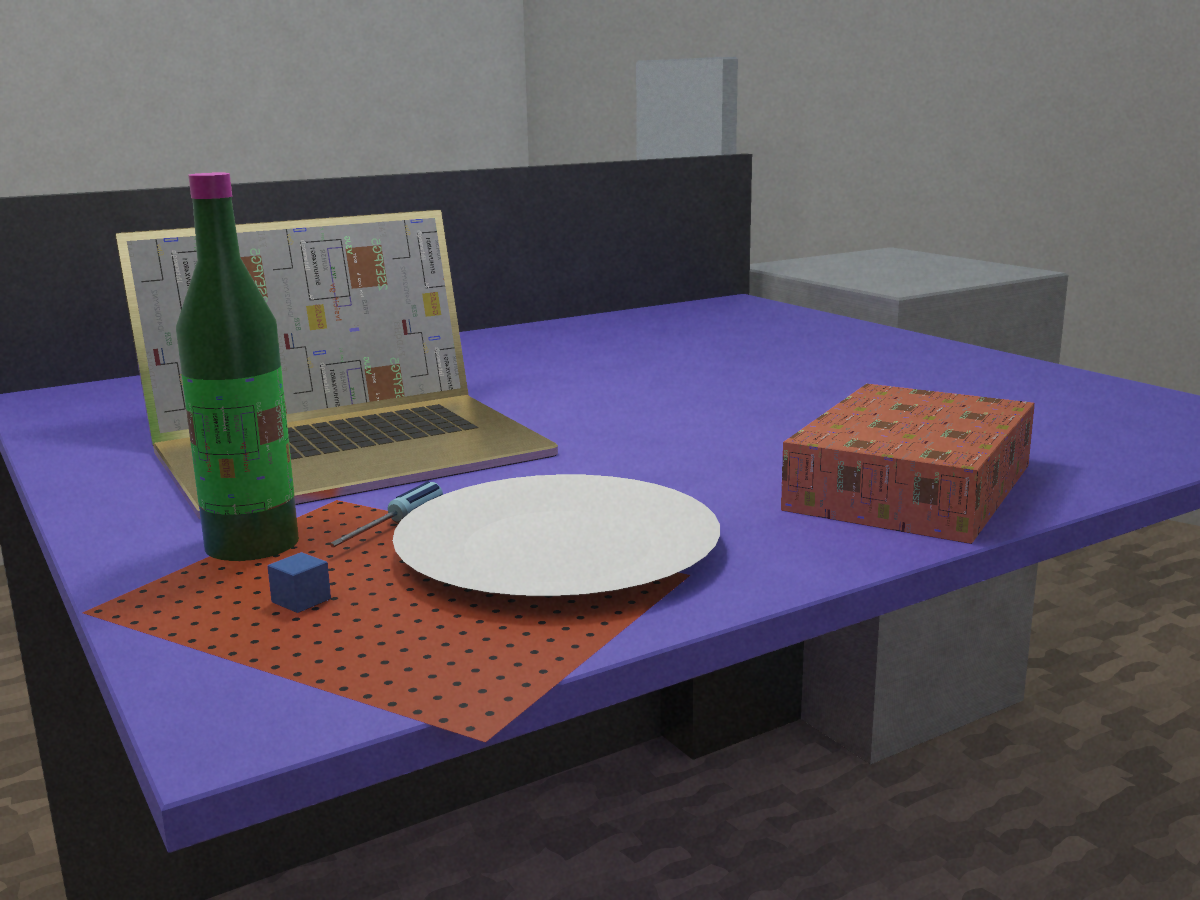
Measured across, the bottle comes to 2.9 in.
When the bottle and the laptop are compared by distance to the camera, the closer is the bottle.
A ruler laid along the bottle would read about 11.9 in.
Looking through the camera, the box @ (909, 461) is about 37.3 in away.
